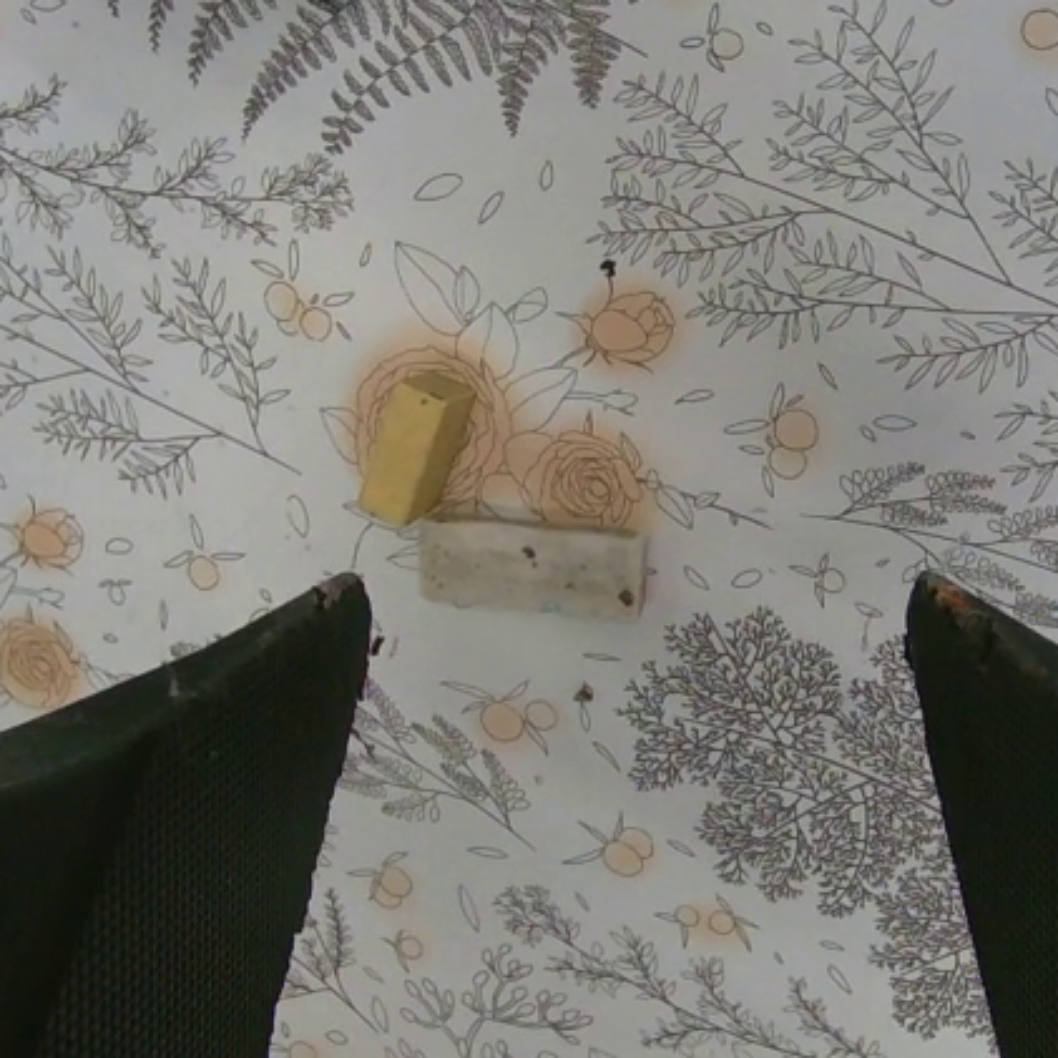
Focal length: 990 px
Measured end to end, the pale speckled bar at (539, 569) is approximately 5.4 cm.
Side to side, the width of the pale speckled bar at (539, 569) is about 2.2 cm.
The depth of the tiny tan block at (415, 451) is 22.1 cm.
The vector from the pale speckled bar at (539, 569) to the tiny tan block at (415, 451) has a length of 4.0 cm.
